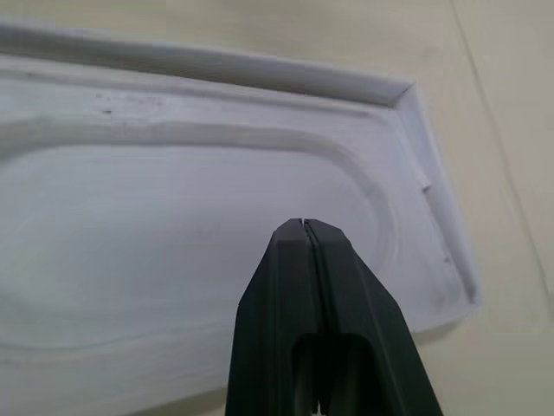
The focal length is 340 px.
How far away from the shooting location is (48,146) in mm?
95

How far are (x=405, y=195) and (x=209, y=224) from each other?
0.271 feet

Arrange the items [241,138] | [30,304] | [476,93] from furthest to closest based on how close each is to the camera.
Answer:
[476,93] → [241,138] → [30,304]

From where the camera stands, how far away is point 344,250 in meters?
0.07

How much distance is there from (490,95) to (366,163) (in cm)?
12.8

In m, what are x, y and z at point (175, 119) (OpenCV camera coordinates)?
(-0.031, -0.028, 0.110)

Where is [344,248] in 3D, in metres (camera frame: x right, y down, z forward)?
(0.016, 0.009, 0.074)

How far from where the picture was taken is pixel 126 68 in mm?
114

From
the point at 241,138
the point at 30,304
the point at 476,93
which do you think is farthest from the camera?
the point at 476,93

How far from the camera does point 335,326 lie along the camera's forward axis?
58mm

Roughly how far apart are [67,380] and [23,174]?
5.4 cm

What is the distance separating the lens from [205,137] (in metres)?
0.11

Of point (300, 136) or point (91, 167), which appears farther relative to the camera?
point (300, 136)

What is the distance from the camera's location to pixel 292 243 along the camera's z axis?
75mm

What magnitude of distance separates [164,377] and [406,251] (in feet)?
0.31

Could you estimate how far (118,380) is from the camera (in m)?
0.08

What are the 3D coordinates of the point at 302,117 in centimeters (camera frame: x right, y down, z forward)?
(1.2, -3.5, 13.3)

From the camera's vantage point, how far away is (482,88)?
20.6 centimetres

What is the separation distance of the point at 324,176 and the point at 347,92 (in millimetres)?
50

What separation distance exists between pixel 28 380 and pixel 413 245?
0.413ft

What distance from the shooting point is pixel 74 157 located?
97 millimetres

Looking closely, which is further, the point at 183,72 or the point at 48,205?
the point at 183,72
